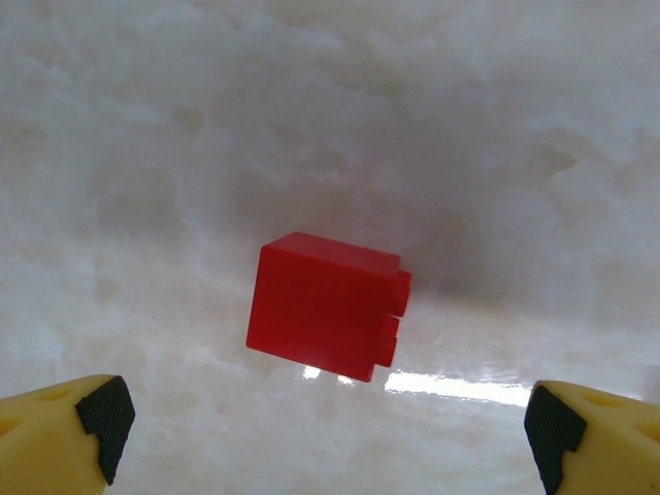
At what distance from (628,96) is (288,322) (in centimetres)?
11.6

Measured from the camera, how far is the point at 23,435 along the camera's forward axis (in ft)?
0.211

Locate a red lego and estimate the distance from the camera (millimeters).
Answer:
[328, 306], 113 millimeters

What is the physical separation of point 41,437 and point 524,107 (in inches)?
5.55

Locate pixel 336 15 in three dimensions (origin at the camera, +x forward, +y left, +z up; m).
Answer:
(0.128, -0.004, 0.075)

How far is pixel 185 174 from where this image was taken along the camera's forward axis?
0.491ft

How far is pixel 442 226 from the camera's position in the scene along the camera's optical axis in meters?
0.132

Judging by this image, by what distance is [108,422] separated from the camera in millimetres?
86

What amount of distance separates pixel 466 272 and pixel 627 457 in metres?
0.074

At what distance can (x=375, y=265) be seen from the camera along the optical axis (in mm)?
118

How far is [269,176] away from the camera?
0.143 metres

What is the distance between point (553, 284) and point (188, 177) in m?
0.130

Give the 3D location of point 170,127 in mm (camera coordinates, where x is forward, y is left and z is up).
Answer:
(148, 56, 45)

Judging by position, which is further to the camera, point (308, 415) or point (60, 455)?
point (308, 415)

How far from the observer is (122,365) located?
17.3 centimetres

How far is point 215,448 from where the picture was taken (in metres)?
0.169
